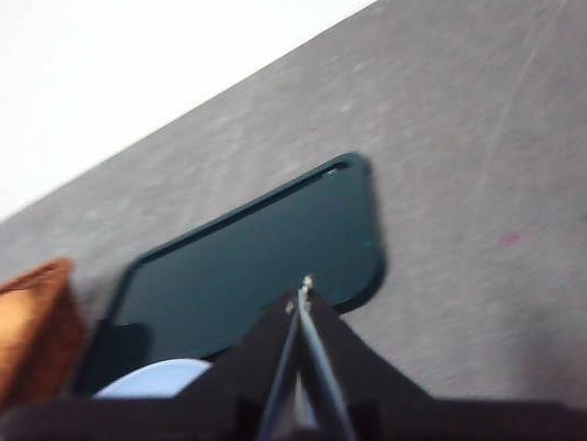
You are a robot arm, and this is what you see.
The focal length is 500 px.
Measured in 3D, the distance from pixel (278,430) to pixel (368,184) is 0.294 m.
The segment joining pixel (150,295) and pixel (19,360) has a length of 0.107 m.
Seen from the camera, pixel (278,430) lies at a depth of 0.092 m.
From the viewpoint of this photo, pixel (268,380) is 0.085 m away.
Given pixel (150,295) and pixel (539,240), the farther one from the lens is pixel (150,295).
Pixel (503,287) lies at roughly 0.255 m from the camera.
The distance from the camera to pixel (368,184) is 0.372 m.
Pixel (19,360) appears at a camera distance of 0.368 m.
